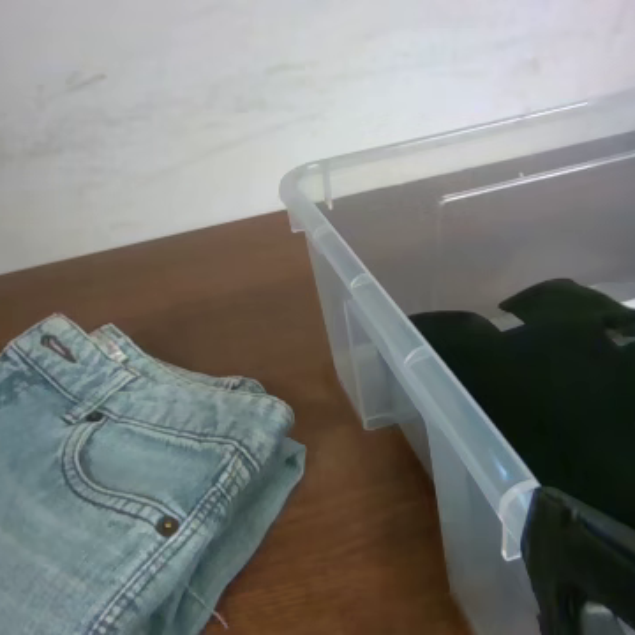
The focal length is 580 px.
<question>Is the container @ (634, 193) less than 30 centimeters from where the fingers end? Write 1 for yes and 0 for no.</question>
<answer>0</answer>
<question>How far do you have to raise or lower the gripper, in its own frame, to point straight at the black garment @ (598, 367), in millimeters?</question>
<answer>down: 60 millimeters</answer>
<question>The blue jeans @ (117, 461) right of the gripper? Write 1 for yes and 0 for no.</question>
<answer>0</answer>
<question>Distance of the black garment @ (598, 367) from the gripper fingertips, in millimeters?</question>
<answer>225 millimeters</answer>
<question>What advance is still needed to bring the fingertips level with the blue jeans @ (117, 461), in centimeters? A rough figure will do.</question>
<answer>17 centimeters</answer>
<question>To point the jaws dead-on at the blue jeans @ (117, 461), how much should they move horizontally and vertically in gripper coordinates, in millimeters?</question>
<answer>left: 70 millimeters; down: 127 millimeters</answer>
